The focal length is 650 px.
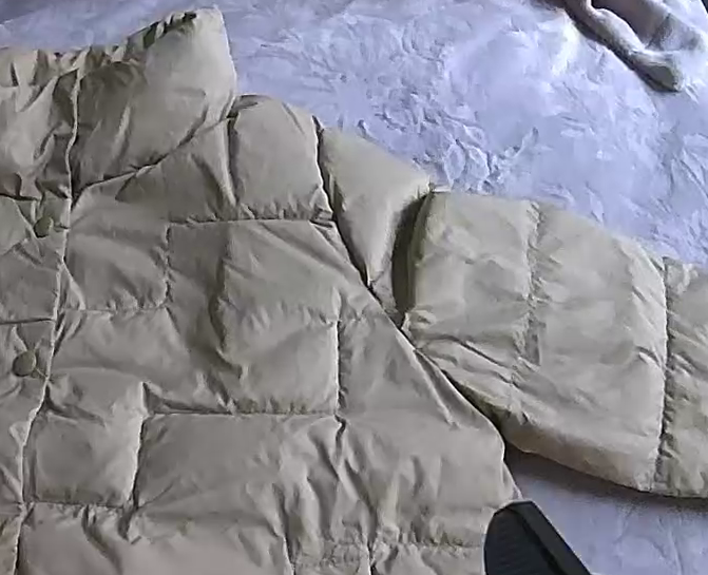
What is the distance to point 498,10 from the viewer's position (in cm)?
57.7

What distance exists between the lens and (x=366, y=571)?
0.292m

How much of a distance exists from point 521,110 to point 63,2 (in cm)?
44.5

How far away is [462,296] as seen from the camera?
37.3cm

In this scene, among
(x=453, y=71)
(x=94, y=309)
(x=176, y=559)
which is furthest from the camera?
(x=453, y=71)

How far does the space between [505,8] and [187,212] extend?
390 mm

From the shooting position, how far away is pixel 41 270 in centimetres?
35.6

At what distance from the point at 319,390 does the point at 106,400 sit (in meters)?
0.114

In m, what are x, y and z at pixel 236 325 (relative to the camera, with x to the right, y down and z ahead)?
(-0.064, 0.021, 0.352)

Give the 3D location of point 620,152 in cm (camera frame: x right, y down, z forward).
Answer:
(21.8, -10.7, 48.5)

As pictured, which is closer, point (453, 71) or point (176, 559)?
point (176, 559)

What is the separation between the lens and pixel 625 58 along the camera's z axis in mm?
556

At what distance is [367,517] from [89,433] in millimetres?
151

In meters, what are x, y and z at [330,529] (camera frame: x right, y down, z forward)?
(-0.008, 0.117, 0.302)

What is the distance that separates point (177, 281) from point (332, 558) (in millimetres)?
176

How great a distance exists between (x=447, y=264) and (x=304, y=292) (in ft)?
0.284

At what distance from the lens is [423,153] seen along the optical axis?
0.468 m

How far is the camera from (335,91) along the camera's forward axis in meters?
0.497

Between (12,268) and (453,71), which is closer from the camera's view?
(12,268)

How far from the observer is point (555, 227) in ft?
1.346

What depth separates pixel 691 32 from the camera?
0.555 m

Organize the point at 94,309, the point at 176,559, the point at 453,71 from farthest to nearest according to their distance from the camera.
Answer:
the point at 453,71, the point at 94,309, the point at 176,559
